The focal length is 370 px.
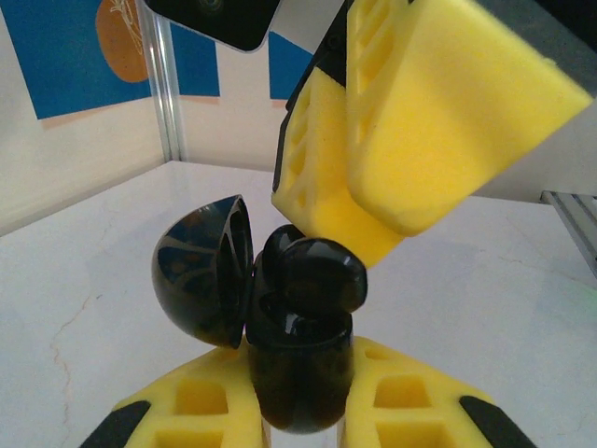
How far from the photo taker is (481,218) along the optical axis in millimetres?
517

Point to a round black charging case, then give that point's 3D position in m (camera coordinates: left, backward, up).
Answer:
[297,373], at (0.000, -0.062, -0.026)

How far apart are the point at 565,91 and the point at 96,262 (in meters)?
0.464

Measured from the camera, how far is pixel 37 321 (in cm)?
33.3

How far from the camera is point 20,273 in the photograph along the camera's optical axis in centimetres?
40.2

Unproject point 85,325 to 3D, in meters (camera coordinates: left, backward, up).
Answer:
(0.193, -0.329, -0.092)

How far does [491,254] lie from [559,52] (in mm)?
421

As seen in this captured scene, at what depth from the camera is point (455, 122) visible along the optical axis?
56mm

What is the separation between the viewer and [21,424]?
0.244 meters

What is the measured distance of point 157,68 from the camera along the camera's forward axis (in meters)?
0.734

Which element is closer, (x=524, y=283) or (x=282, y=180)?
(x=282, y=180)

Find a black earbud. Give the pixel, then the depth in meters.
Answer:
(312,271), 0.065 meters

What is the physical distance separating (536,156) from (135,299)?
624 millimetres

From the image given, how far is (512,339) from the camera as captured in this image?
12.20 inches

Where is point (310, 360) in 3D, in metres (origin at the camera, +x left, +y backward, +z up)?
(-0.002, -0.062, -0.023)

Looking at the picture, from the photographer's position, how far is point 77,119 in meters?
0.598

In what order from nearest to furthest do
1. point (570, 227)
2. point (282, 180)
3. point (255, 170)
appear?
point (282, 180), point (570, 227), point (255, 170)

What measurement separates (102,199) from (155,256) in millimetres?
599

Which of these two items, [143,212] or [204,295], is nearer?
[204,295]
